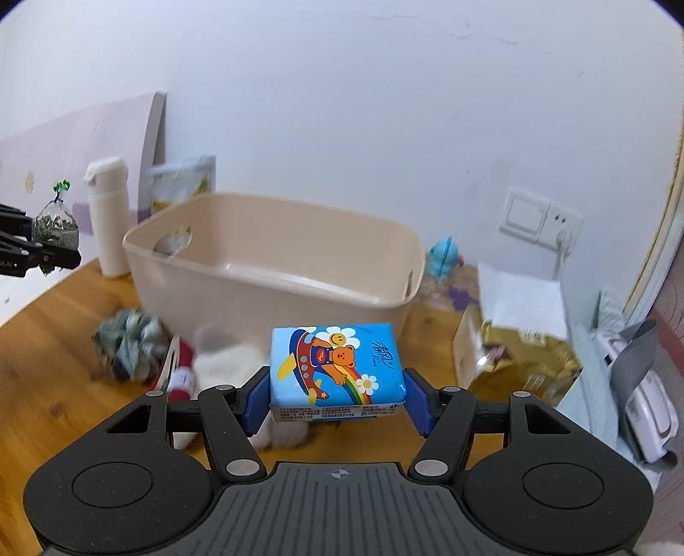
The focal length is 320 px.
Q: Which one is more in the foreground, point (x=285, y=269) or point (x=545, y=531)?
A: point (x=545, y=531)
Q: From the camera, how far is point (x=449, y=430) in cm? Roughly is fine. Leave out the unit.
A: 7
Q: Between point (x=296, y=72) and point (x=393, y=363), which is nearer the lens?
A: point (x=393, y=363)
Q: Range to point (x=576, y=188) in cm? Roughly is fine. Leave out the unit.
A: 47
